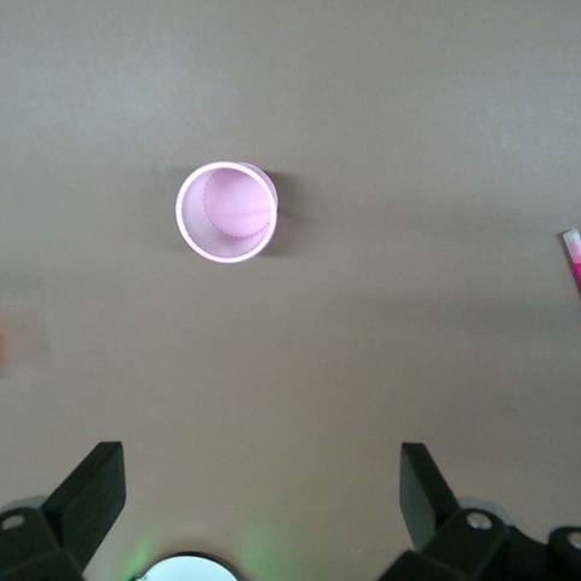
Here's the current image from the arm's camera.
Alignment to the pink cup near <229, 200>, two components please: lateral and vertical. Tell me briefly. Jog 2.3 inches to the left and 5.3 inches up.
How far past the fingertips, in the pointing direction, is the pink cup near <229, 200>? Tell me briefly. 14.0 inches.
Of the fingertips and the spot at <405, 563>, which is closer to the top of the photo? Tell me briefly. The fingertips are nearer the top of the photo than the spot at <405, 563>.
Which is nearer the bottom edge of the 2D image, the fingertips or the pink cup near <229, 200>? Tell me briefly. The fingertips are closer to the bottom edge than the pink cup near <229, 200>.
